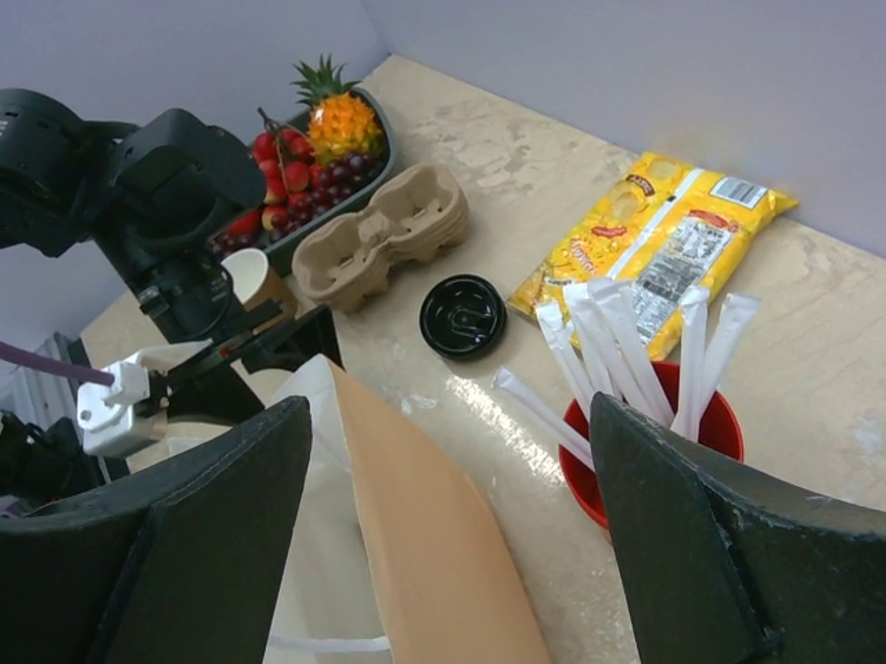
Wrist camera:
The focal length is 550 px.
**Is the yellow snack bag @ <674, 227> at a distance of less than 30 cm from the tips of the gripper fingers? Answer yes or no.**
no

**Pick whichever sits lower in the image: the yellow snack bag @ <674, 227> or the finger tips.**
the finger tips

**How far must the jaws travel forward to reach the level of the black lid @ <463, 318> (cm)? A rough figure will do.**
30 cm

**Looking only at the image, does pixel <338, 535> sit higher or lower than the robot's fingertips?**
lower

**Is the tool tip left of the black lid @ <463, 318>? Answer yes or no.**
yes

